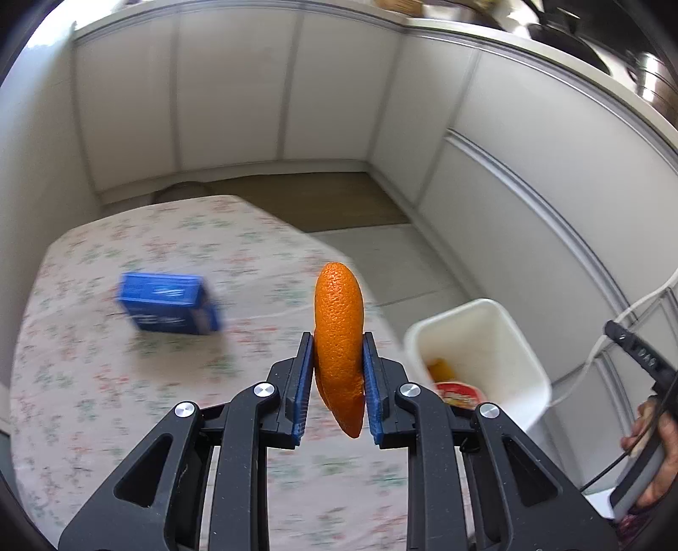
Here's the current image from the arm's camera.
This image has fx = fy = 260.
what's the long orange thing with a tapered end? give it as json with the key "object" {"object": "carrot-like object"}
How far off is the spot at pixel (x=161, y=413) from whoever took this picture? [inches] A rough figure will do. 8
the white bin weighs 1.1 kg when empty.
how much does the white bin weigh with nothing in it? the white bin weighs 1.1 kg when empty.
Need to know the nearer one: the blue carton at (x=167, y=308) or the white trash bin at (x=521, y=339). blue carton
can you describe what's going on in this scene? a dark gripper is holding an orange, carrot-like object above a table with a floral cover, where a blue box is sitting. behind it are pale cabinets with a counter on top, and a white bin stands on the floor. a hand holding a dark device comes in from the right.
Tell me if the floral table at (x=126, y=381) is nearer to the camera than 5.4 inches. no
How far off is the spot at pixel (x=534, y=327) from whoever took this picture? [inches] A rough figure will do. 20
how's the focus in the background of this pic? a bit soft and blurry
